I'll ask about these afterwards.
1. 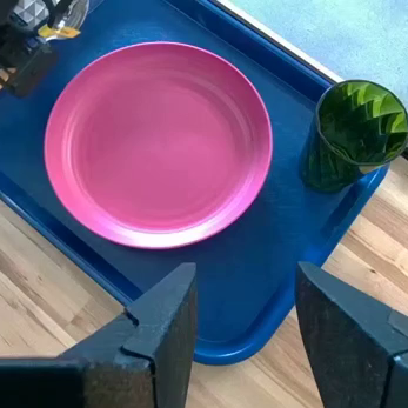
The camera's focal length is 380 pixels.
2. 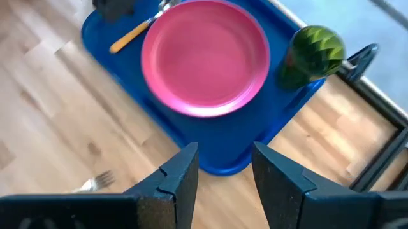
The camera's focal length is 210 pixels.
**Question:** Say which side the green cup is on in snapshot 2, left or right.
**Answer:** Right.

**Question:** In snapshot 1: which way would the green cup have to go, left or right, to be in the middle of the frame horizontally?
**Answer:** Left.

